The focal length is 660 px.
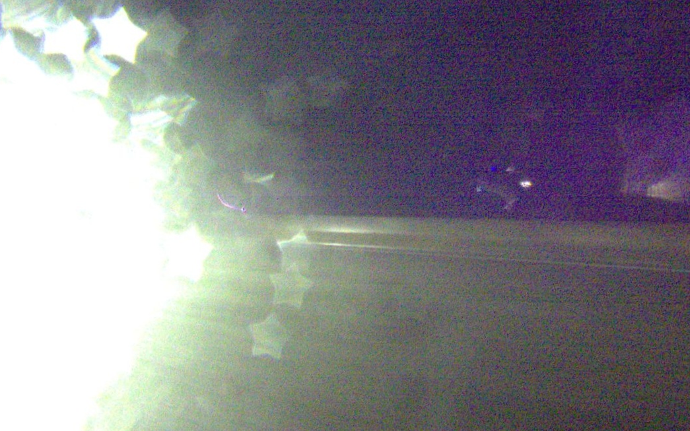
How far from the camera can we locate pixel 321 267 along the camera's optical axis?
42.0 feet

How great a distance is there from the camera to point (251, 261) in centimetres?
1408

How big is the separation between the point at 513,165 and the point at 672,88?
564 inches

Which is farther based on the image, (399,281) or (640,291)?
(399,281)

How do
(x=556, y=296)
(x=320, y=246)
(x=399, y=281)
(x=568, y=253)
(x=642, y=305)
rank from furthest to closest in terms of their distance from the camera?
(x=320, y=246) → (x=568, y=253) → (x=399, y=281) → (x=556, y=296) → (x=642, y=305)

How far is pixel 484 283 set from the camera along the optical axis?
33.7ft

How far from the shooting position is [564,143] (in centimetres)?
5482

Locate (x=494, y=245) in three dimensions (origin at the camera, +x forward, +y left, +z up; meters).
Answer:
(14.85, -3.31, -0.63)

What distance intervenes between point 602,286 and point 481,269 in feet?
9.06

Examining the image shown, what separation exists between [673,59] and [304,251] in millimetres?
49365

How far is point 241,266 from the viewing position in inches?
523

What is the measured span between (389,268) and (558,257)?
376 cm

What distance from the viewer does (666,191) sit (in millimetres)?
62657

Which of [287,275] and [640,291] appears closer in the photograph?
[640,291]

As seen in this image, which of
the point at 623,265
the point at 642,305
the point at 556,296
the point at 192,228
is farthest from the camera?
the point at 192,228

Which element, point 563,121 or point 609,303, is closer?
point 609,303

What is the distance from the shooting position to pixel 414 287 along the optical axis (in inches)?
400

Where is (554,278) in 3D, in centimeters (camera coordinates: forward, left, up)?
(1098, -341, -100)

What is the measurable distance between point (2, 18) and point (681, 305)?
8734 mm

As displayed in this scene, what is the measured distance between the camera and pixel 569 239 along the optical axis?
13.9 m

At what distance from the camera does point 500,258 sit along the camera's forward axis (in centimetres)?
1408

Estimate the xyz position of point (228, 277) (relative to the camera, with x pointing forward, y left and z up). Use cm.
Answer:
(1161, 206, -106)

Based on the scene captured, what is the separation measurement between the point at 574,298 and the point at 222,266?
6901 mm
